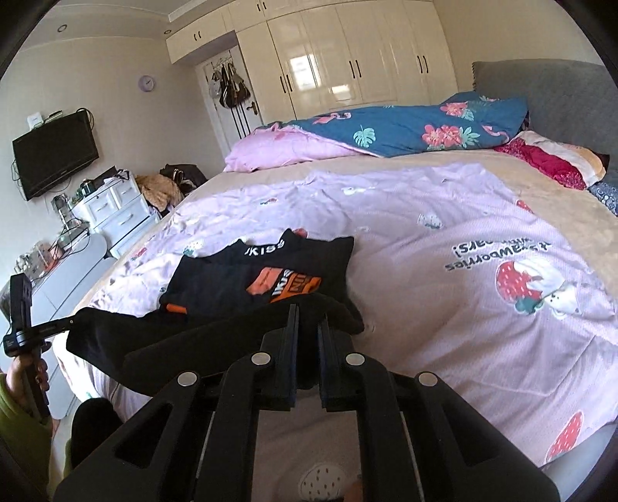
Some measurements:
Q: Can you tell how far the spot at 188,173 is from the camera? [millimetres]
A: Approximately 2193 millimetres.
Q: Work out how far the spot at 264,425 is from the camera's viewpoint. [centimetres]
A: Approximately 19.7 centimetres.
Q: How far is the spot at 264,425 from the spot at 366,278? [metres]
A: Approximately 0.257 metres.
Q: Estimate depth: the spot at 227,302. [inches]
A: Approximately 14.9 inches.
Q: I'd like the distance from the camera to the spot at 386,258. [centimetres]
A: Approximately 39.0 centimetres.
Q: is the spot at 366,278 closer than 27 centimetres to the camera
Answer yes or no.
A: No.
